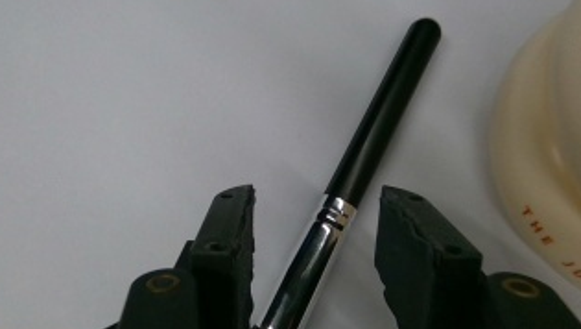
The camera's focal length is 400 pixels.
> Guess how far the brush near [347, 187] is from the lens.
13.2 cm
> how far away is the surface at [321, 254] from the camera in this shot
12.6 cm
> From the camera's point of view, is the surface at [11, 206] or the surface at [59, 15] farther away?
The surface at [59, 15]
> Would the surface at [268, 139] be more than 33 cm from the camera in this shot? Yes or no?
No
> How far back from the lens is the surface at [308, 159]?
14.3 cm
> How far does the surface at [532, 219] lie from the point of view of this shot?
11.4 cm
